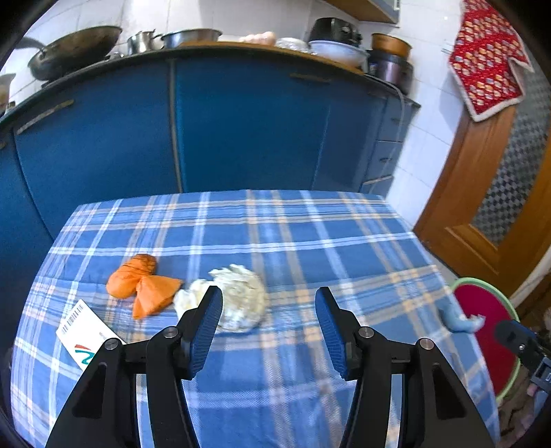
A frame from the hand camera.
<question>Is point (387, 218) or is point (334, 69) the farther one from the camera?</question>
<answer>point (334, 69)</answer>
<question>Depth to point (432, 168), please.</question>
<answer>94.5 centimeters</answer>
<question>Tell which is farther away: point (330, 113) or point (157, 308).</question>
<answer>point (330, 113)</answer>
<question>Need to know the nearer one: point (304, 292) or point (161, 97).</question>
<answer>point (304, 292)</answer>
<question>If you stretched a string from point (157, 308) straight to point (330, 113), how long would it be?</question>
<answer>69.8 centimeters</answer>
